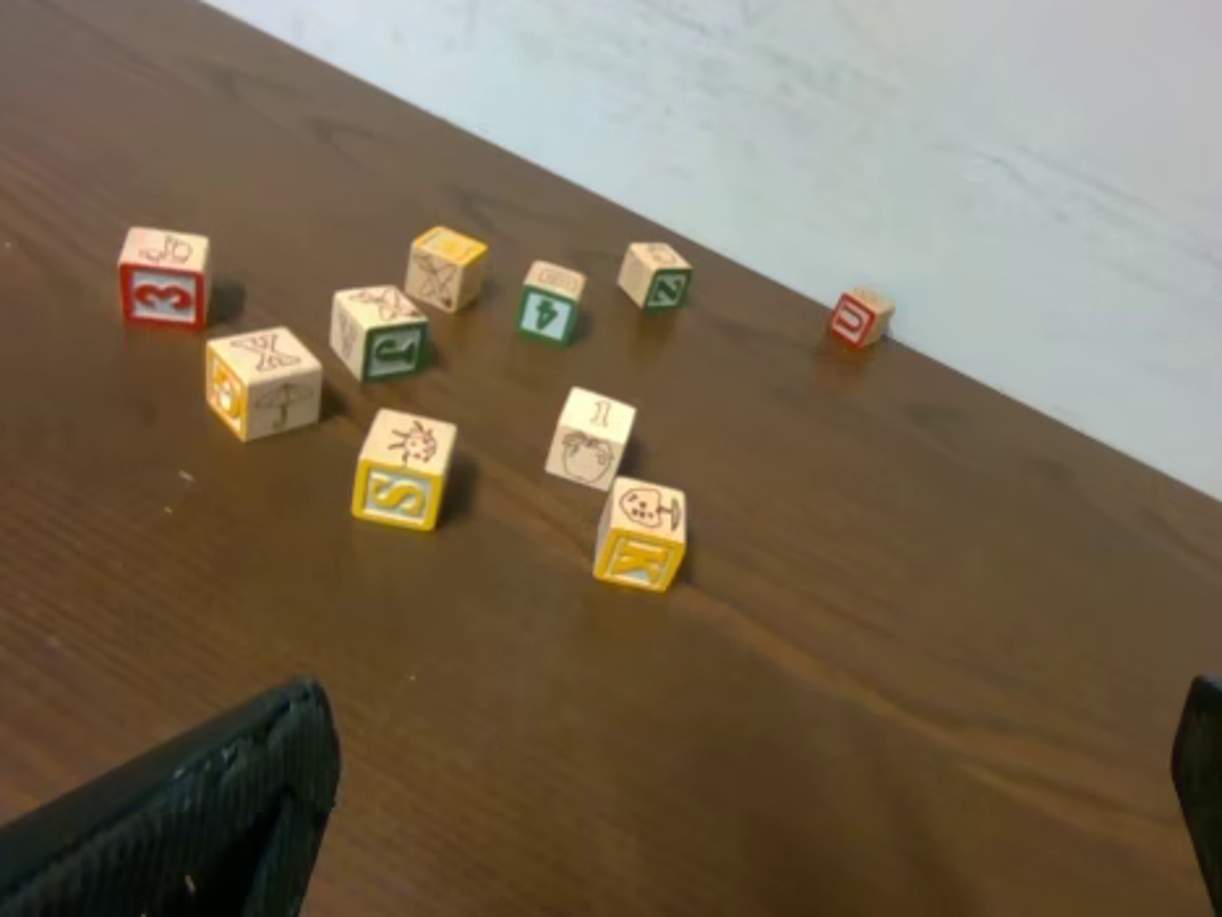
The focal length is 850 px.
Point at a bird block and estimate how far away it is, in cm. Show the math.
Pixel: (411, 442)
Endpoints: (391, 522), (413, 417)
Apparent size = √((413 - 391)² + (522 - 417)²) = 107 px
True size ≈ 4.0 cm
Depth = focal length × true size / apparent size = 850 × 4.0 / 107 = 31.8 cm
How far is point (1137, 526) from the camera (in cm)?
52.4
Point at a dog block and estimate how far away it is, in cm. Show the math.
Pixel: (596, 421)
Endpoints: (576, 482), (604, 398)
Apparent size = √((604 - 576)² + (482 - 398)²) = 89 px
True size ≈ 3.9 cm
Depth = focal length × true size / apparent size = 850 × 3.9 / 89 = 37.2 cm
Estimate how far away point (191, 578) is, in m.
0.27
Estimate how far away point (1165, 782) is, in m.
0.36
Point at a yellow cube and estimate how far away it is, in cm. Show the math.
Pixel: (641, 523)
Endpoints: (630, 586), (654, 485)
Apparent size = √((654 - 630)² + (586 - 485)²) = 104 px
True size ≈ 4.1 cm
Depth = focal length × true size / apparent size = 850 × 4.1 / 104 = 33.5 cm
